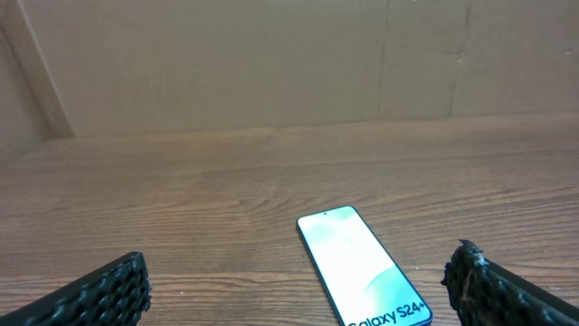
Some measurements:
(1) For the fingertips to meet the phone located at (374,297), what sideways, vertical and forward/back shift is required?
Solution: right by 0.07 m, then down by 0.15 m, then forward by 0.11 m
